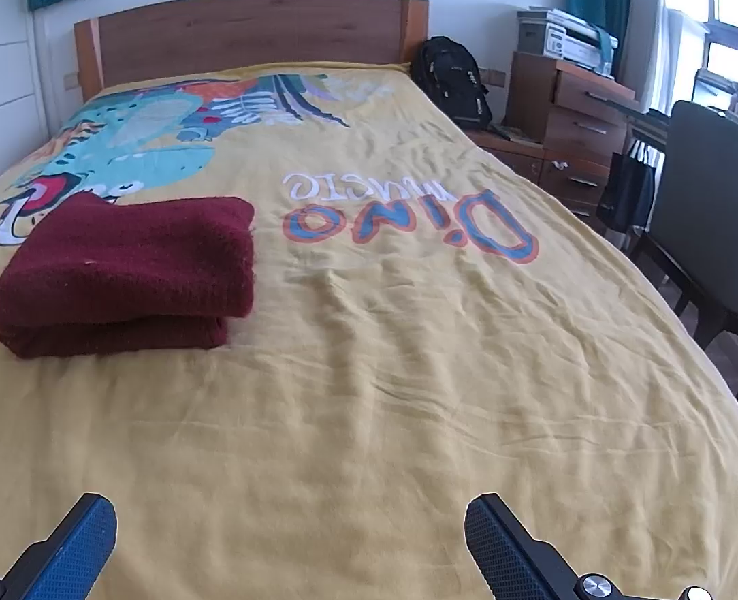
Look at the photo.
Distance from camera: which is greater, the spot at pixel x=124, y=294 or the spot at pixel x=164, y=578?

the spot at pixel x=124, y=294

Could you estimate how much farther the spot at pixel x=43, y=200 is from the camera than the spot at pixel x=120, y=212?

23.3 cm

how far away is the spot at pixel x=164, y=578 from the spot at pixel x=124, y=294

22.6 cm

What is the true 3D distance from the spot at pixel x=120, y=212 to the spot at pixel x=581, y=503?

52.4 cm

How far from the camera would you say the spot at pixel x=175, y=458 is?

25.4 cm

what depth is the spot at pixel x=581, y=503 at

26.6 cm

